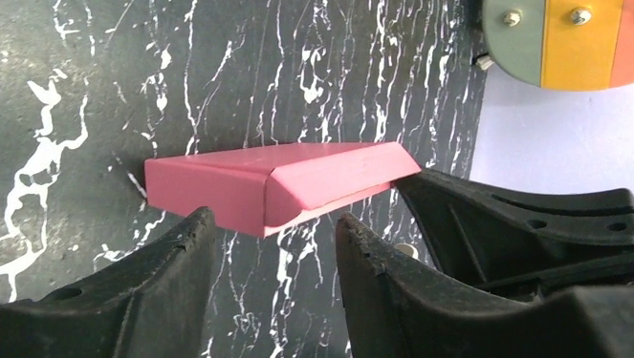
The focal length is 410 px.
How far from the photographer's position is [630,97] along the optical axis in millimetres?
680

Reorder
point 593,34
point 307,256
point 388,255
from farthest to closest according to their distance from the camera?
1. point 593,34
2. point 307,256
3. point 388,255

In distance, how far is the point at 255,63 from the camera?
260 millimetres

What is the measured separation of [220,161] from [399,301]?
0.137 meters

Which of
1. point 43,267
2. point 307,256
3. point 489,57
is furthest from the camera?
point 489,57

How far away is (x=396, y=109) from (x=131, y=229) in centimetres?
32.3

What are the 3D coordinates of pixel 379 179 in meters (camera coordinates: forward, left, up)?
(0.222, -0.032, 0.000)

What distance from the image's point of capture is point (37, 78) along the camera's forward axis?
0.155m

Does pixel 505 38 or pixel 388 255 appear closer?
pixel 388 255

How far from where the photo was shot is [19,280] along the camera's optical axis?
0.534 feet

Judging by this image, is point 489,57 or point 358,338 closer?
point 358,338

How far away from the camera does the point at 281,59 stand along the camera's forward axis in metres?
0.280

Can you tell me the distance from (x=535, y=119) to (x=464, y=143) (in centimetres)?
15.0

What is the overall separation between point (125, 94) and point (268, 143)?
0.112m

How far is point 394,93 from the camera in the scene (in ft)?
1.454

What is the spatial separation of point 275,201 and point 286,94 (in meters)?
0.142

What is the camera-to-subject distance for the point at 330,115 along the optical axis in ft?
1.129

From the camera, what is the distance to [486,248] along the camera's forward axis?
0.804ft

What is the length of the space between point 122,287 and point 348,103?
313mm

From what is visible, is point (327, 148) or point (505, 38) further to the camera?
point (505, 38)

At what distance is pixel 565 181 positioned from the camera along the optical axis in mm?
719

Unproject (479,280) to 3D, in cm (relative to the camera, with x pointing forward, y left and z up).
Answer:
(25.0, -9.3, -5.8)

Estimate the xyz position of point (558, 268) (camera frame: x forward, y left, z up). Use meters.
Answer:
(0.220, -0.121, -0.045)
